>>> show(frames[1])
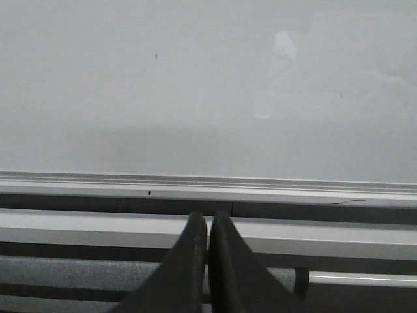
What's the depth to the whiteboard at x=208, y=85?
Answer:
21.2 centimeters
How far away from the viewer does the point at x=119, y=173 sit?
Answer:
26.1 centimeters
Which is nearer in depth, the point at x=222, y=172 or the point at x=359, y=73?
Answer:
the point at x=359, y=73
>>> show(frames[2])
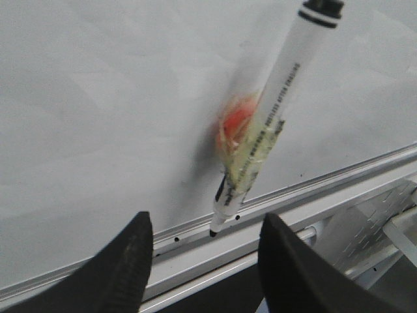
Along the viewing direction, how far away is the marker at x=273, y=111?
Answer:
13.9 centimeters
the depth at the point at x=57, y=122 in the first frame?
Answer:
24.2 centimeters
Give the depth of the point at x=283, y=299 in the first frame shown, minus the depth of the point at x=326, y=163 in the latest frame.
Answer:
-21.0 centimeters
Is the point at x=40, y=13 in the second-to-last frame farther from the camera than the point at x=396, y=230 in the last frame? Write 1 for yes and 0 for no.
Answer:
0
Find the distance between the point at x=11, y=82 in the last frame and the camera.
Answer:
11.9 centimeters
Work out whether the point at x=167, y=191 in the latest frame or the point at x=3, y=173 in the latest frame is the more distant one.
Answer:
the point at x=167, y=191 in the latest frame
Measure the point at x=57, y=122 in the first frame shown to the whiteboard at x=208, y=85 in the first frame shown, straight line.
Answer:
12.0 centimeters
